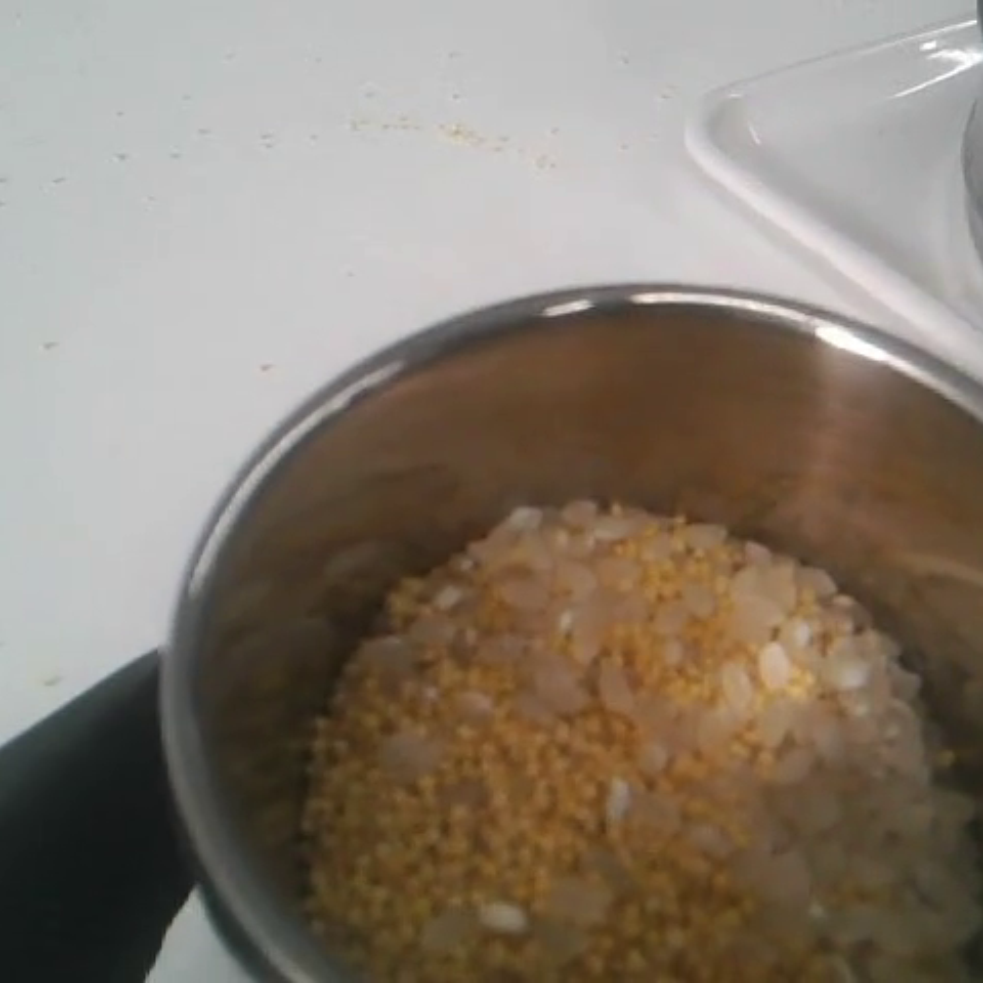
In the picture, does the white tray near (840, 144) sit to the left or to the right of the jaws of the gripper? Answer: right
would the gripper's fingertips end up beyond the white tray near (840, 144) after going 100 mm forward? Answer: no
